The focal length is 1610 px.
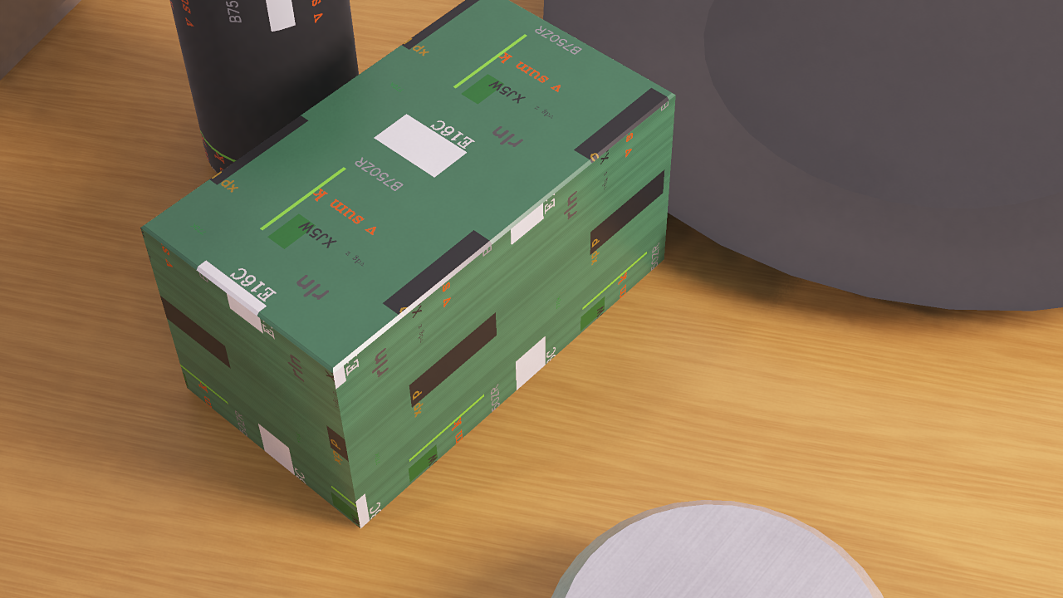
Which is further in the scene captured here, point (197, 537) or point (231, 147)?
point (231, 147)

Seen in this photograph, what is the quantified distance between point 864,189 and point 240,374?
20.9 cm

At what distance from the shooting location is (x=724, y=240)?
477 mm

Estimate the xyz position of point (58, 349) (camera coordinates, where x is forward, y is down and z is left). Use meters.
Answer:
(0.480, 0.015, 0.141)

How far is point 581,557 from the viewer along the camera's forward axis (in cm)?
39.3

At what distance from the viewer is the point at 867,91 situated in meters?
0.542

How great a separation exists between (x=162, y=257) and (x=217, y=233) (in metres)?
0.017

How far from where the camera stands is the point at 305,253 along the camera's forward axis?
40.9 cm

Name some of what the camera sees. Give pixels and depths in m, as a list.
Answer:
- box (415, 247): 0.410 m

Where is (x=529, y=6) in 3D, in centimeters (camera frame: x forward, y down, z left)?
(58.1, -10.5, 0.1)

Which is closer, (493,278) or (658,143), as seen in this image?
(493,278)

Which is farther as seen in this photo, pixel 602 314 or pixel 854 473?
pixel 602 314

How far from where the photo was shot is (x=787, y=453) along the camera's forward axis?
17.79 inches

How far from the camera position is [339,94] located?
0.448 meters

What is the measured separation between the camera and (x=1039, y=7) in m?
0.570

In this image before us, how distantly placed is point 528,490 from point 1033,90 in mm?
230

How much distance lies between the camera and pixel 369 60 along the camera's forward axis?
563 mm

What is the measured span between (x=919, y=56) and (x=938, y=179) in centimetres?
6.0
